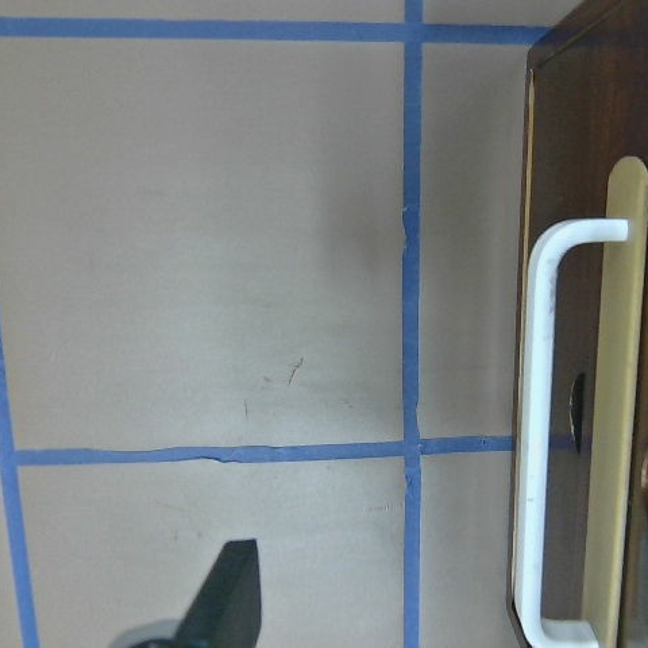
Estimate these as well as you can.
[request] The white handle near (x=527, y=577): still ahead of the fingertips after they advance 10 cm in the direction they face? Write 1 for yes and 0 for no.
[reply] 0
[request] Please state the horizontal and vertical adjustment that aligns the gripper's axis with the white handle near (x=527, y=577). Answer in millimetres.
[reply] 36 to the right, 45 down
